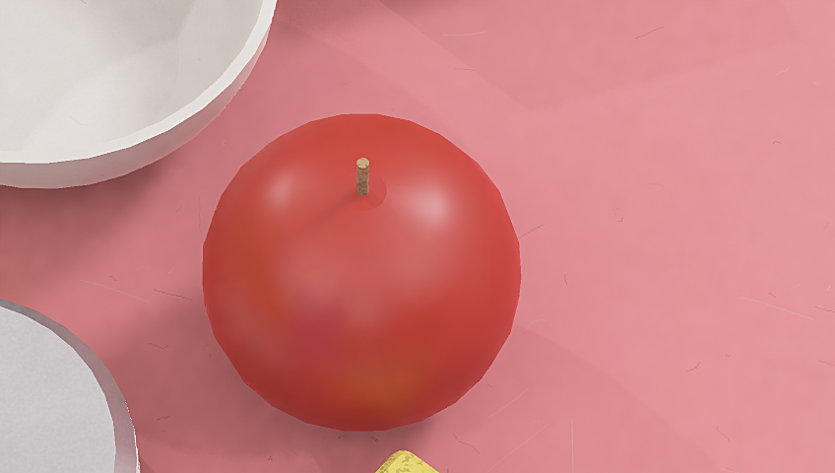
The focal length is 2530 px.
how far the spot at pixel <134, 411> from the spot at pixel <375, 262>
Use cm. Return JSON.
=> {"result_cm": 8.1}
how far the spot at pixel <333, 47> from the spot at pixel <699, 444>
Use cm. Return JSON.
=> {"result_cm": 13.7}
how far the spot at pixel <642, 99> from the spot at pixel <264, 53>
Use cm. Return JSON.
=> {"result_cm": 9.3}
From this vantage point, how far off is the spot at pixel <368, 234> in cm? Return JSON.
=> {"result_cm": 51.7}
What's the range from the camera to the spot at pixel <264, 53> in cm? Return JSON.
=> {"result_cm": 61.9}
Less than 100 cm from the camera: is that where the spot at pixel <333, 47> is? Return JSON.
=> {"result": true}
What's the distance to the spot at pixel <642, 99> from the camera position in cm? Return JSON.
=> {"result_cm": 61.5}
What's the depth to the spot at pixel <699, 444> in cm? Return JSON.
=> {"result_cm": 56.3}
